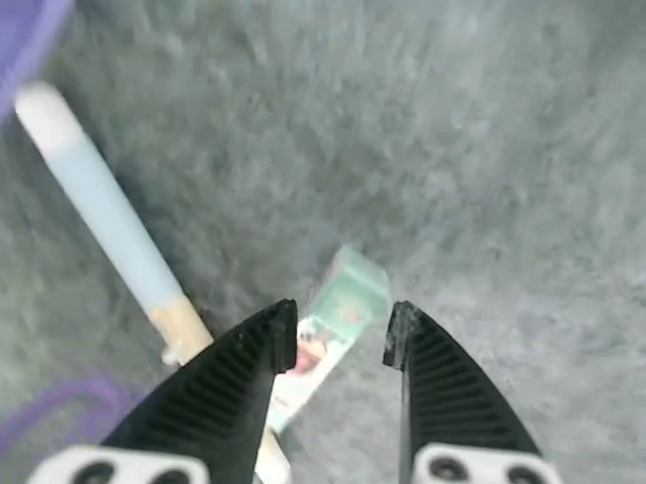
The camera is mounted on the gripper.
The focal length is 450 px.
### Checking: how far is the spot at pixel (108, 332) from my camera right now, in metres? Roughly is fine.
Approximately 0.15 metres.

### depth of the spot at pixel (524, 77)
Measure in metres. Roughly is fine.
Maybe 0.12 metres.

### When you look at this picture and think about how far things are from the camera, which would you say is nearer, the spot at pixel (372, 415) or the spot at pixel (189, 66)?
The closer one is the spot at pixel (189, 66).

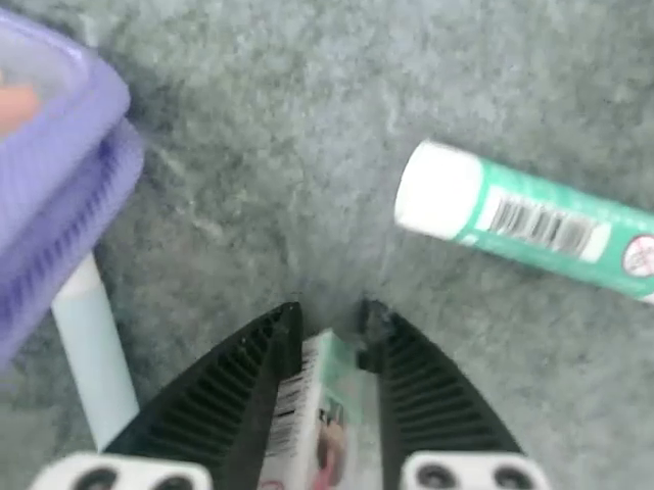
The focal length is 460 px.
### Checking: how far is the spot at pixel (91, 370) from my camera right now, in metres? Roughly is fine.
Approximately 0.11 metres.

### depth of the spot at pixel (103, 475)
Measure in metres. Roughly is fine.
Maybe 0.07 metres.

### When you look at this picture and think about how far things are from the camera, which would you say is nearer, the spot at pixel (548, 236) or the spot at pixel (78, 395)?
The closer one is the spot at pixel (548, 236).

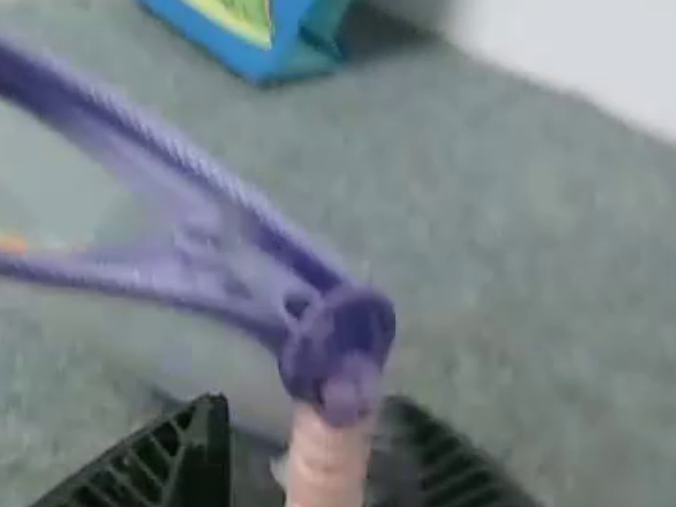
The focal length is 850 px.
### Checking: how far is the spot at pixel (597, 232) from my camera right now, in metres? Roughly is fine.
Approximately 0.44 metres.

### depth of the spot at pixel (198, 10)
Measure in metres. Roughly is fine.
Maybe 0.58 metres.

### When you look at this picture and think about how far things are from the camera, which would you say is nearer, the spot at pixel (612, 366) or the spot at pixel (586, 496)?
The closer one is the spot at pixel (586, 496).

